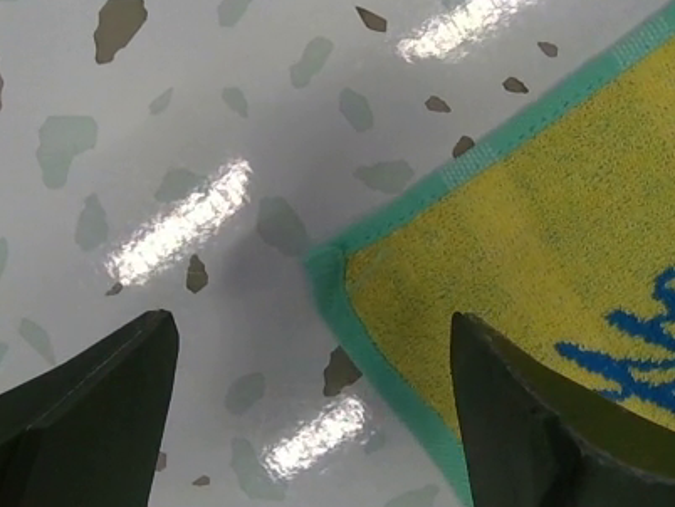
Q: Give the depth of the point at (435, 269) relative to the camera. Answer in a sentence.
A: The picture puts the point at (435, 269) at a depth of 17.1 cm.
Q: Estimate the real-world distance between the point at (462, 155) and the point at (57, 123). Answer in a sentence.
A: The vector from the point at (462, 155) to the point at (57, 123) has a length of 10.6 cm.
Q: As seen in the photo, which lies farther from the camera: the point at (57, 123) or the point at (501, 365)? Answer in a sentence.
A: Of the point at (57, 123) and the point at (501, 365), the camera is farther from the point at (57, 123).
